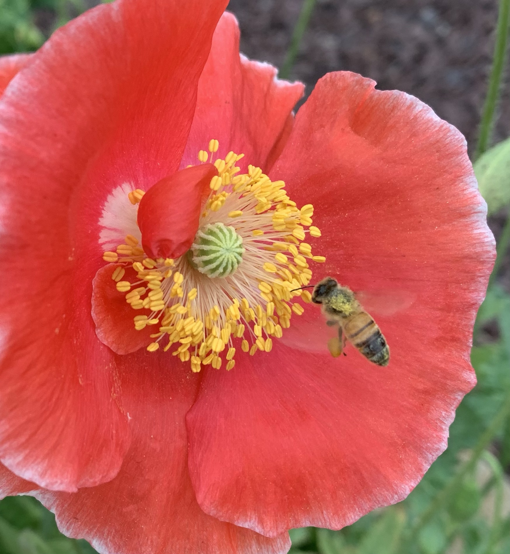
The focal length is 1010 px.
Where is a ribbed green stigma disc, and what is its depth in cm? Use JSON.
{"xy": [217, 250], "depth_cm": 13.9}
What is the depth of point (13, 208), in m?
0.115
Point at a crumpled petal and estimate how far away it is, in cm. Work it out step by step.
Pixel: (350, 401)
Edges: (290, 527), (423, 105)
Size in pixels = √((423 − 290)² + (527 − 105)²) = 442 px
Actual size ≈ 6.3 cm
Distance = focal length × actual size ÷ size in pixels = 1010 × 6.3 ÷ 442 = 14.4 cm
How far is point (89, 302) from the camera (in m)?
0.131
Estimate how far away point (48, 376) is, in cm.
12.1
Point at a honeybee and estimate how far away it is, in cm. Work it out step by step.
Pixel: (350, 322)
Edges: (318, 282), (383, 364)
Size in pixels = √((383 − 318)² + (364 − 282)²) = 105 px
Actual size ≈ 1.5 cm
Distance = focal length × actual size ÷ size in pixels = 1010 × 1.5 ÷ 105 = 14.4 cm
